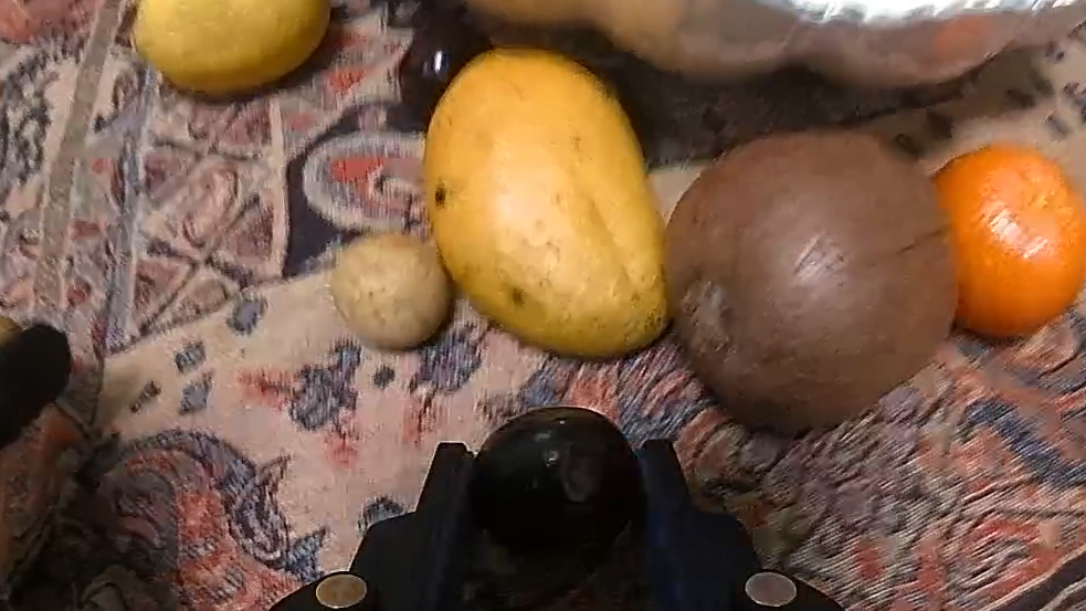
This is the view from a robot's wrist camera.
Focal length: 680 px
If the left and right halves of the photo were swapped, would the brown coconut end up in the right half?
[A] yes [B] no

B

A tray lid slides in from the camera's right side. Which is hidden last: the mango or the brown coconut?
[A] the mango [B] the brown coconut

A

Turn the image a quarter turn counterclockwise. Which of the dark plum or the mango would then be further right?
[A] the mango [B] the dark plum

B

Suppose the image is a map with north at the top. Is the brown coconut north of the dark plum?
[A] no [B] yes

B

